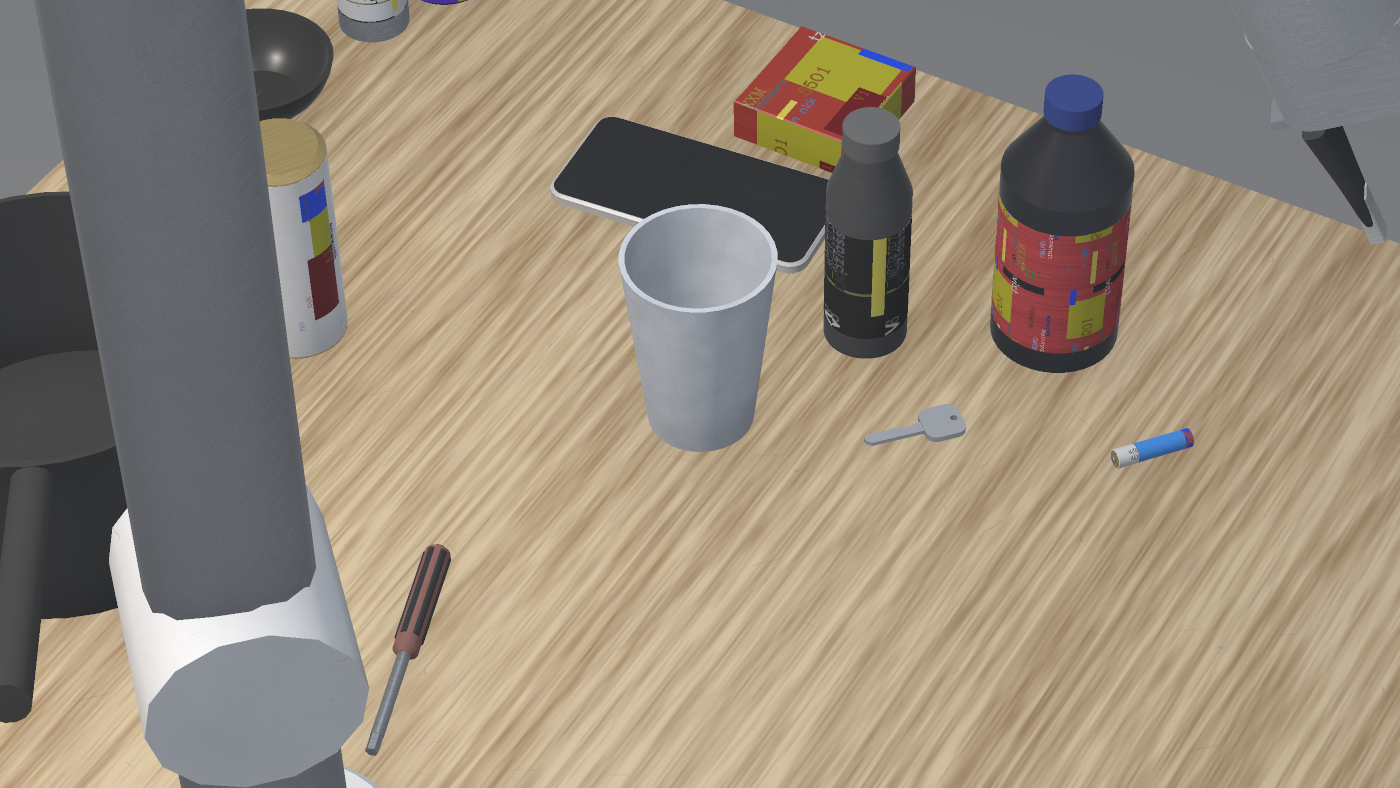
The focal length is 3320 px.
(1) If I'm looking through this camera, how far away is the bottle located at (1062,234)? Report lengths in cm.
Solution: Around 173 cm
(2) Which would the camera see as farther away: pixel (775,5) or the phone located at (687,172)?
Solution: Pixel (775,5)
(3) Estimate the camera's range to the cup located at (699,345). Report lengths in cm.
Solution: Around 169 cm
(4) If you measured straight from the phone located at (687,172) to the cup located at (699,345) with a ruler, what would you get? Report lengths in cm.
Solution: Around 24 cm
